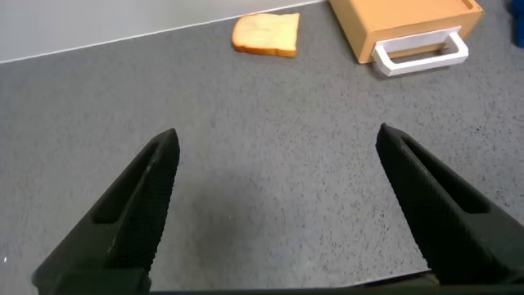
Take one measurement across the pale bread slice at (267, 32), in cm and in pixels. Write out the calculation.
True size ≈ 13.0 cm
Endpoints: (233, 30), (297, 35)
Size in the image = sqrt((297 - 233)^2 + (35 - 30)^2) = 64 px
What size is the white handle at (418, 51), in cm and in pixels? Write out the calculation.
True size ≈ 15.1 cm
Endpoints: (375, 60), (464, 43)
Size in the image = sqrt((464 - 375)^2 + (60 - 43)^2) = 91 px
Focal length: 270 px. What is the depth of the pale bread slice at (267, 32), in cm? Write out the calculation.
Distance from the camera = focal length * true size / size in the image = 270 * 13.0 / 64 = 54.8 cm
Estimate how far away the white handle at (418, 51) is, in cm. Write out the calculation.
Distance from the camera = focal length * true size / size in the image = 270 * 15.1 / 91 = 44.8 cm
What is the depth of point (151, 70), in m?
0.534
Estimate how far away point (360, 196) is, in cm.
38.7
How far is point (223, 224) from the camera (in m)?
0.384
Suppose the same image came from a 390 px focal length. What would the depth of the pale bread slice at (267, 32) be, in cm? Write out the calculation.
Distance from the camera = focal length * true size / size in the image = 390 * 13.0 / 64 = 79.2 cm
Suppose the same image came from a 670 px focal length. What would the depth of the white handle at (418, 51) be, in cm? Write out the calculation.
Distance from the camera = focal length * true size / size in the image = 670 * 15.1 / 91 = 111.2 cm
